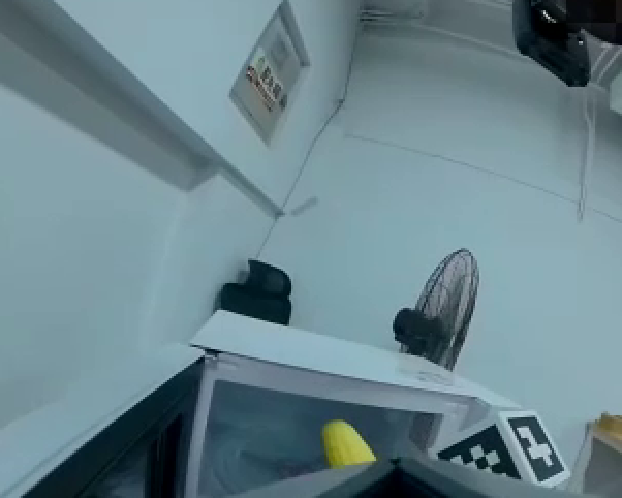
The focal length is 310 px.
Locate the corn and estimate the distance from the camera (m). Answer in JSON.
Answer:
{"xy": [348, 443], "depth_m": 0.289}

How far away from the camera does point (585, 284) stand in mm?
1439

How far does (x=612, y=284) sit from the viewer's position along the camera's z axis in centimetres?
138.4

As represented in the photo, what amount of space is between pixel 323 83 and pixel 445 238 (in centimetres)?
119.2

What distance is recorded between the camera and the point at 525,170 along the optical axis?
168.0cm

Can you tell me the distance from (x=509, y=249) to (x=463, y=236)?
28.9 centimetres

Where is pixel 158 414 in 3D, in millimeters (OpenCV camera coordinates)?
(-100, 97, 175)

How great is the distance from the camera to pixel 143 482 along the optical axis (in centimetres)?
21.0

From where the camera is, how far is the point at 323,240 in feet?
6.241

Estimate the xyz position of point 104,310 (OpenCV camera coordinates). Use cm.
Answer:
(-73.7, 18.9, 104.1)

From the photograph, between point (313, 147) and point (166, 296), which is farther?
point (313, 147)

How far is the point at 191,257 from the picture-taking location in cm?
132.2

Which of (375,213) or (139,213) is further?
(375,213)

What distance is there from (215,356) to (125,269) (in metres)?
1.008

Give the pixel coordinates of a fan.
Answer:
[439,302]

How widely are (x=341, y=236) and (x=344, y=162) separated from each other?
48.4 cm

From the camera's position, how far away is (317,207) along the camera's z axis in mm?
1958

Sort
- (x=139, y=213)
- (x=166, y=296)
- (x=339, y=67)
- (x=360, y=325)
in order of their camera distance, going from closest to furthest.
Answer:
1. (x=139, y=213)
2. (x=166, y=296)
3. (x=360, y=325)
4. (x=339, y=67)

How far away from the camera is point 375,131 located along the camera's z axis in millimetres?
1976
